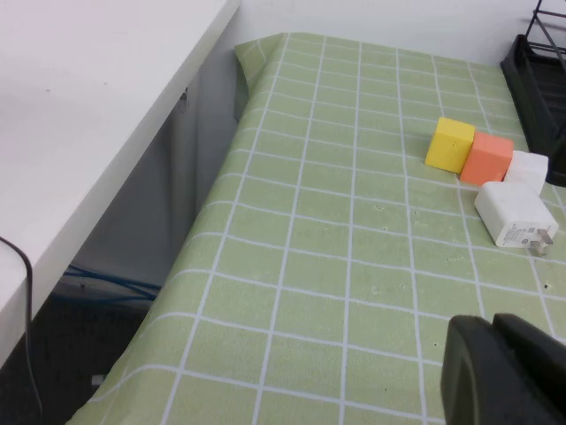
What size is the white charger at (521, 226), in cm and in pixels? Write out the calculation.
Physical size ≈ 7.1 cm
Endpoints: (490, 182), (540, 253)
Size in pixels = √((540 − 490)² + (253 − 182)²) = 87 px
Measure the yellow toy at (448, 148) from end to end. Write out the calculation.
Physical size ≈ 4.6 cm
Endpoints: (442, 169), (458, 121)
Size in pixels = √((458 − 442)² + (169 − 121)²) = 51 px
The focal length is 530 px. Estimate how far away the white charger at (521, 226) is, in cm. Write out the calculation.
Depth = focal length × physical size / size in pixels = 530 × 7.1 / 87 = 43.3 cm
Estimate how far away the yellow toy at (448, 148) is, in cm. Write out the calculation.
Depth = focal length × physical size / size in pixels = 530 × 4.6 / 51 = 47.8 cm
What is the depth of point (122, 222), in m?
0.953
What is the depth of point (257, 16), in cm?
72.2
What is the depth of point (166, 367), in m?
0.315
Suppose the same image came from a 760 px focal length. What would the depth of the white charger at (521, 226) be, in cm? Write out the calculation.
Depth = focal length × physical size / size in pixels = 760 × 7.1 / 87 = 62.0 cm
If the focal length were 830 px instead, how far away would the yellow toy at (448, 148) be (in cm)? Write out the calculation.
Depth = focal length × physical size / size in pixels = 830 × 4.6 / 51 = 74.9 cm
